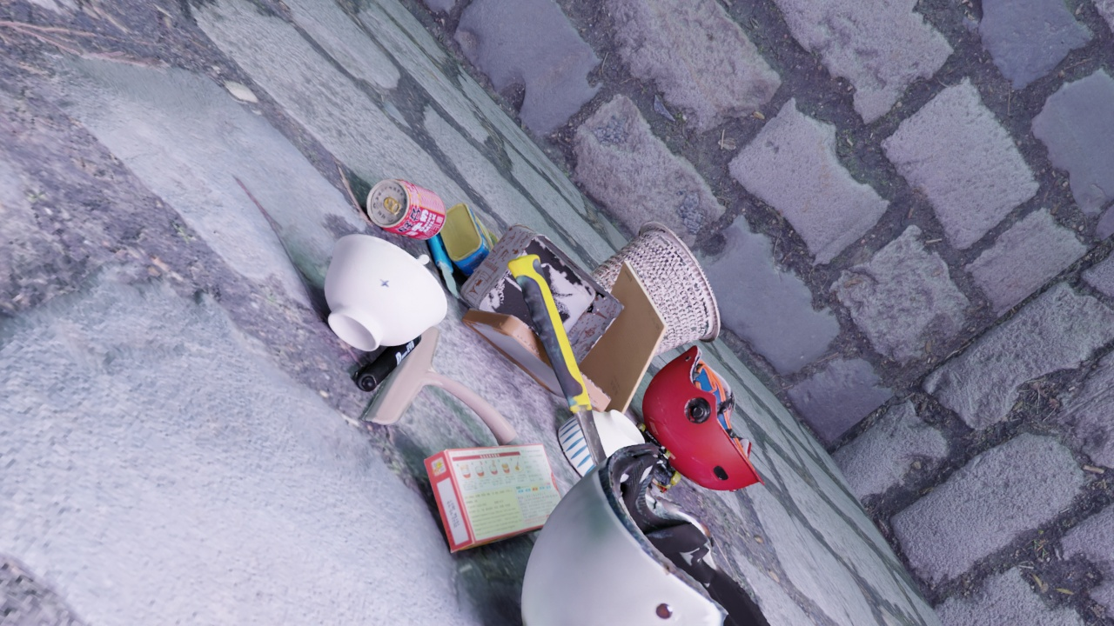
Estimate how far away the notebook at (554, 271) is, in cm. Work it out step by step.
Edges: (474, 279), (583, 279)
Real size ≈ 16.6 cm
Size in the image = 583 - 474 = 109 px
Focal length ≈ 800 px
Distance from the camera = focal length × real size / size in the image = 800 × 16.6 / 109 = 121.8 cm
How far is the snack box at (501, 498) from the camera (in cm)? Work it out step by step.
Edges: (436, 504), (552, 471)
Real size ≈ 10.3 cm
Size in the image = √((552 - 436)² + (504 - 471)²) = 121 px
Distance from the camera = focal length × real size / size in the image = 800 × 10.3 / 121 = 68.1 cm
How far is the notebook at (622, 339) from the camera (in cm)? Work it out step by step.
Edges: (644, 290), (594, 409)
Real size ≈ 17.5 cm
Size in the image = √((644 - 594)² + (409 - 290)²) = 129 px
Distance from the camera = focal length × real size / size in the image = 800 × 17.5 / 129 = 108.5 cm
